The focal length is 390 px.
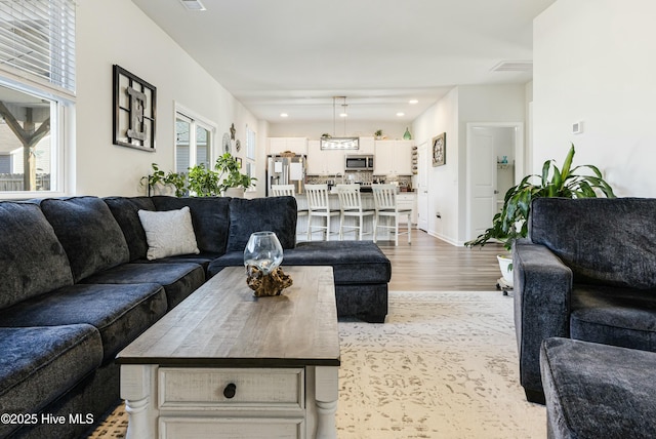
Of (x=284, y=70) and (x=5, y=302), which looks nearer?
(x=5, y=302)

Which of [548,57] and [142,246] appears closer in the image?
[142,246]

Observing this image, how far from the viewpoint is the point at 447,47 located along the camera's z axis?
4707 millimetres

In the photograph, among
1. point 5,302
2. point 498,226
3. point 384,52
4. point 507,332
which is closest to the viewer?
point 5,302

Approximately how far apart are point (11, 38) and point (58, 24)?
44cm

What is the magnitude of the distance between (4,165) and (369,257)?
243cm

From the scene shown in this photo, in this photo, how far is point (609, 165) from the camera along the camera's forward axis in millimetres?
3045

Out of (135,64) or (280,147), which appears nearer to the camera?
(135,64)

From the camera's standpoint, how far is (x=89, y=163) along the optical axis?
3.04m

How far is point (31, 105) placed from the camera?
8.64 feet

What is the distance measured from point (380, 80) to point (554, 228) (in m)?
4.52

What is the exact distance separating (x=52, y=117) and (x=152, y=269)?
1.43 metres

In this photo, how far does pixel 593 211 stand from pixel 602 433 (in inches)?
66.1

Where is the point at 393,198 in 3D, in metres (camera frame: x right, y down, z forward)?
(1.04, -0.34, 6.15)

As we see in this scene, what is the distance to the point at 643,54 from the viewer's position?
265cm

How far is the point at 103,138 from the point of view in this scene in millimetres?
3207

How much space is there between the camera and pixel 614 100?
2.93m

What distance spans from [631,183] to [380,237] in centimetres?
403

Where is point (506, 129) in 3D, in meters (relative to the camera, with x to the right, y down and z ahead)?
(3.42, -1.72, 7.38)

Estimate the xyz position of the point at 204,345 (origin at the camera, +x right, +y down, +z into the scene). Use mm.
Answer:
(-354, 360, 1105)

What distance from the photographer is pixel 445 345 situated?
2.34 meters

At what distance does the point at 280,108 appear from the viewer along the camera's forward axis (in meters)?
8.15

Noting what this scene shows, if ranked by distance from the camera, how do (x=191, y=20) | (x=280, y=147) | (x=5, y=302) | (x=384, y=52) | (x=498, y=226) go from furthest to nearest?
(x=280, y=147) → (x=384, y=52) → (x=191, y=20) → (x=498, y=226) → (x=5, y=302)
